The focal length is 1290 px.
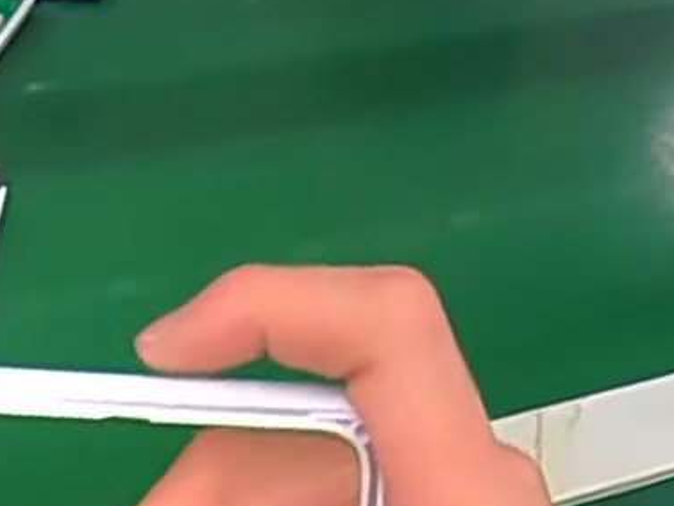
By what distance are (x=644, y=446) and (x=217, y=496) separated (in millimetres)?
315

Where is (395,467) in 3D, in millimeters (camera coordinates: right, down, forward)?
(8, 31, 188)

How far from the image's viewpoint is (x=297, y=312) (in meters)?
0.189

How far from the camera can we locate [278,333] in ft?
0.625

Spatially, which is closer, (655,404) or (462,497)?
(462,497)

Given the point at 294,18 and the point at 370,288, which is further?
the point at 294,18

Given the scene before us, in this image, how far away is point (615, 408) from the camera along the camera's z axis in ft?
1.666

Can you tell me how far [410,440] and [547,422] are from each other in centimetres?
33.0

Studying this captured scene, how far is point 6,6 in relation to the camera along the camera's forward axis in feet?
2.012

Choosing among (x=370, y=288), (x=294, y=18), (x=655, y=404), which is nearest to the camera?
(x=370, y=288)

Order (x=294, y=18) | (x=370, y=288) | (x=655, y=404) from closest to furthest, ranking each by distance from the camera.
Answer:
1. (x=370, y=288)
2. (x=655, y=404)
3. (x=294, y=18)

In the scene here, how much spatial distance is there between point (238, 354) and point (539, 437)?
0.324 meters

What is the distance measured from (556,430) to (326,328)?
33.2 cm

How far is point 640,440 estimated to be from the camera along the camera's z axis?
0.504 meters

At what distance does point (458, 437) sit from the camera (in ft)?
0.617

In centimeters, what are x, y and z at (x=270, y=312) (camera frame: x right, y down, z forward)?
(-1.0, 0.9, 19.0)

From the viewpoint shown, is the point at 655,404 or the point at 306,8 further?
the point at 306,8

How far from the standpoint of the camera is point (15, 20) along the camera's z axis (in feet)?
1.991

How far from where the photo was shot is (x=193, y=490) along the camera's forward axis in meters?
0.222

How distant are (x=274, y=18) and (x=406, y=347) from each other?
0.523 m

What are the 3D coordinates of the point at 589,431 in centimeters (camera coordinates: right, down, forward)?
(9.7, 6.9, 50.5)

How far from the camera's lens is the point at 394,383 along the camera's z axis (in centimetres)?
18.6
